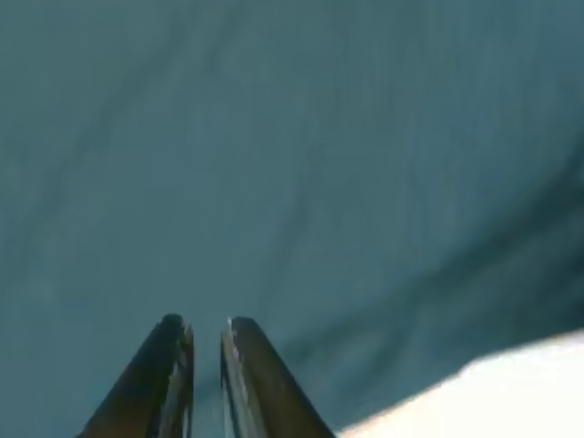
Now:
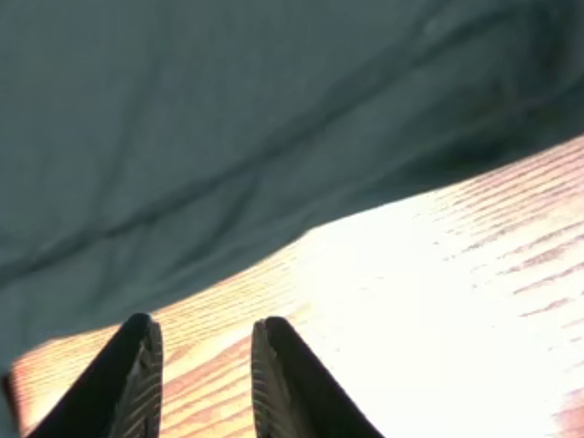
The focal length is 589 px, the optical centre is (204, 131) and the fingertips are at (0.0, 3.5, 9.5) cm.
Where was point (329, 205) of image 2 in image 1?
[498, 334]
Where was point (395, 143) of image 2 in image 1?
[561, 278]
